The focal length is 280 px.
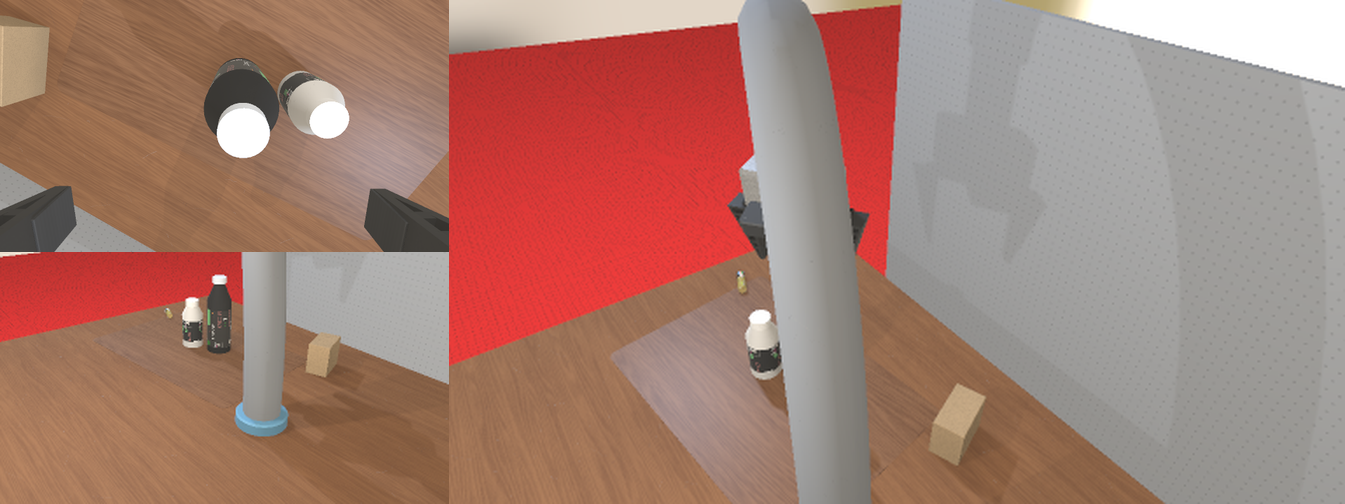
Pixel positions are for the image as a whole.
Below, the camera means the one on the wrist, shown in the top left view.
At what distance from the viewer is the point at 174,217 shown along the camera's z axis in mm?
383

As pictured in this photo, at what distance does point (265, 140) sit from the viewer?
16.0 cm

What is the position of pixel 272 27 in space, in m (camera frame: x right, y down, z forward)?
(0.051, -0.106, 0.302)

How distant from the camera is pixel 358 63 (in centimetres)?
31.0

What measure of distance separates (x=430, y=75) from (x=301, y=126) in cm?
18.2

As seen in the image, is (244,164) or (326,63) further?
(244,164)

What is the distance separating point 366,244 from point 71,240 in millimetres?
547

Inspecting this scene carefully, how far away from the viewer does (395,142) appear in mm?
338

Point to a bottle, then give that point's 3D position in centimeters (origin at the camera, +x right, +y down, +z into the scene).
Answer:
(241, 119), at (1.0, -0.4, 15.6)

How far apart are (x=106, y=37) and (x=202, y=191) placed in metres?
0.220

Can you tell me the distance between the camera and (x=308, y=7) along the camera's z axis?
294mm

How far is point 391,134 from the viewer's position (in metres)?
0.334

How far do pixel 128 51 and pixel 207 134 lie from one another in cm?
13.1

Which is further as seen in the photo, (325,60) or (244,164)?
(244,164)

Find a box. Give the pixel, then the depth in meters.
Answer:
[22,60], 0.281 meters

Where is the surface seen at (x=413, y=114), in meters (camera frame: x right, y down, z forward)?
(0.220, -0.013, 0.326)

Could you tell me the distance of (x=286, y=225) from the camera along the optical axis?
381mm

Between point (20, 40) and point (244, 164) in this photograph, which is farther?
point (244, 164)

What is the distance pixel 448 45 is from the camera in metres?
0.301
